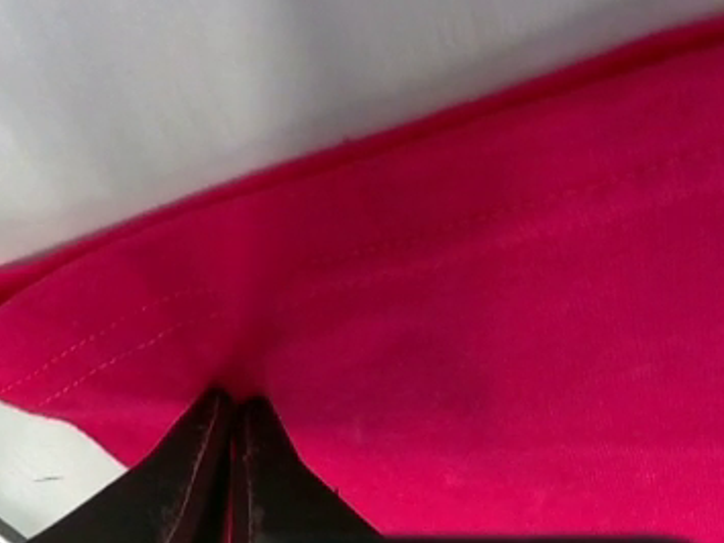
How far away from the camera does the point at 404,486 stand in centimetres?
15.1

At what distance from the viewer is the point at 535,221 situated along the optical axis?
0.339 ft

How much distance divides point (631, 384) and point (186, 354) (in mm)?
70

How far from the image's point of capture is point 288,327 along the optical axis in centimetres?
12.4

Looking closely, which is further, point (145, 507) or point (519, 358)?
point (519, 358)

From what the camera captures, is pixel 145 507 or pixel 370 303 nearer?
pixel 145 507

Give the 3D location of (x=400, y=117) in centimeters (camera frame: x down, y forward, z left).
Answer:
(-1.8, 9.8, -0.4)

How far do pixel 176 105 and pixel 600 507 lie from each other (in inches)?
4.03

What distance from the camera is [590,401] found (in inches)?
4.91

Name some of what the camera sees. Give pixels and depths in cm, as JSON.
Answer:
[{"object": "crimson-magenta t-shirt", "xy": [600, 286], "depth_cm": 10.9}]

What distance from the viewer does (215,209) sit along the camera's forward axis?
11.0 cm

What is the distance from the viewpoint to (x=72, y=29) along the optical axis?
94 mm

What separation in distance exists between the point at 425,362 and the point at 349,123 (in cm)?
4.2

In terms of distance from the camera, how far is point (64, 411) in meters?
0.148

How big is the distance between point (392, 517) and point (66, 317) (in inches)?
3.04

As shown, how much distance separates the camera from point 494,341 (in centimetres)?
11.9

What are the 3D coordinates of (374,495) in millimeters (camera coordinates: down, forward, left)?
(44, 156, -2)
